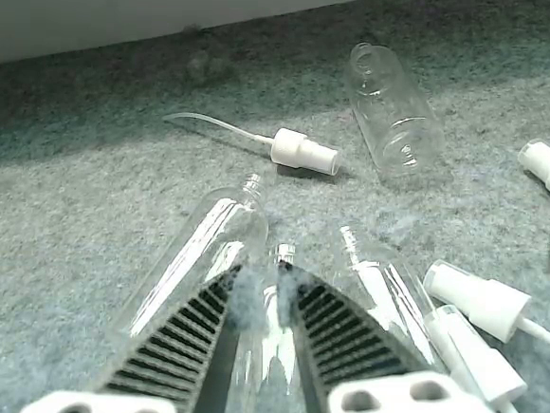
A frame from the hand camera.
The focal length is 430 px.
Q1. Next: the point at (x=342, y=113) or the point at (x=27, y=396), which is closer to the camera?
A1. The point at (x=27, y=396).

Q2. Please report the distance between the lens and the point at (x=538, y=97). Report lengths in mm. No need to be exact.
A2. Maybe 301 mm.

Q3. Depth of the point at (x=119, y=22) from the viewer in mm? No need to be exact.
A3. I'd say 414 mm.

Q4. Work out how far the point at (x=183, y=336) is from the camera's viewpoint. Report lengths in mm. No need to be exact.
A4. The point at (x=183, y=336) sits about 102 mm away.

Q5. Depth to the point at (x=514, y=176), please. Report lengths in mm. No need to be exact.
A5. Approximately 256 mm.

